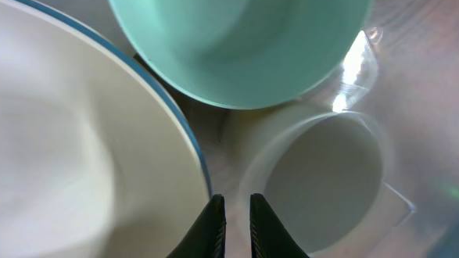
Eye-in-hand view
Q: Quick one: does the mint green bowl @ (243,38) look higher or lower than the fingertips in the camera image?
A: Higher.
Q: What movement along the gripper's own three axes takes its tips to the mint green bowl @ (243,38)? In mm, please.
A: Right: 3 mm, then up: 48 mm, then forward: 85 mm.
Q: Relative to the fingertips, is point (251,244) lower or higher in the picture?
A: Lower.
